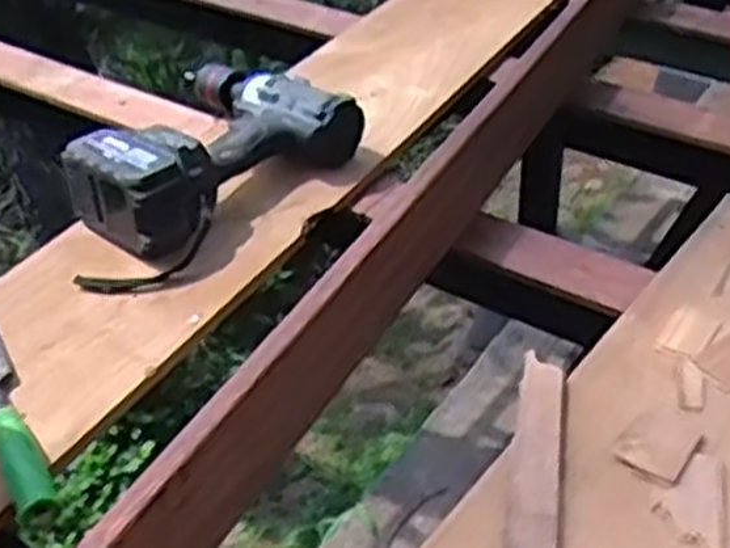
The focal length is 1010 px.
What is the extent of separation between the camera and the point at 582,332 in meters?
0.85

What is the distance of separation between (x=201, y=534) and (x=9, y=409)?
194mm

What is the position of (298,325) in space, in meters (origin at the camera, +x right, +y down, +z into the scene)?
(-0.043, 0.033, 0.653)

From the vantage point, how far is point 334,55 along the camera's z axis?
3.825 feet

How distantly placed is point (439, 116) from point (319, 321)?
1.530ft

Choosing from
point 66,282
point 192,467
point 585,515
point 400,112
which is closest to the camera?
point 192,467

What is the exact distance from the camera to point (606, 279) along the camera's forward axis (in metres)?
0.83

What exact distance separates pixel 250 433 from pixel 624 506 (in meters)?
0.24

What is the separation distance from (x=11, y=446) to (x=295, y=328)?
203mm

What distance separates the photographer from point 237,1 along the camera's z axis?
1360mm

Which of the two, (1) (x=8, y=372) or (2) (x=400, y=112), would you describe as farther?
(2) (x=400, y=112)

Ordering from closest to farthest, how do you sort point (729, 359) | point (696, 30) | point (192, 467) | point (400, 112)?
1. point (192, 467)
2. point (729, 359)
3. point (400, 112)
4. point (696, 30)

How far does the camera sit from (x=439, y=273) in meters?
0.89

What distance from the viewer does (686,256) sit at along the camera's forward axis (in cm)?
84.0

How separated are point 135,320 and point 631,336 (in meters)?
0.38

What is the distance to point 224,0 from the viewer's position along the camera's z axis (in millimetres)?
1355

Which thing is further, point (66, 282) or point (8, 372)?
point (66, 282)

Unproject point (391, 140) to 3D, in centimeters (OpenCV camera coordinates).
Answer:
(2.6, -13.3, 100.8)

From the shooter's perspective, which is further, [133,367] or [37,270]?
[37,270]

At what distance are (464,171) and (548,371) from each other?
0.21 metres

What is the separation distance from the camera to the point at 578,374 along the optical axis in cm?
73.6

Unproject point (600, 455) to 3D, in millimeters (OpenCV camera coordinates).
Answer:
(157, 121, 670)

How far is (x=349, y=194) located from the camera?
3.092 feet
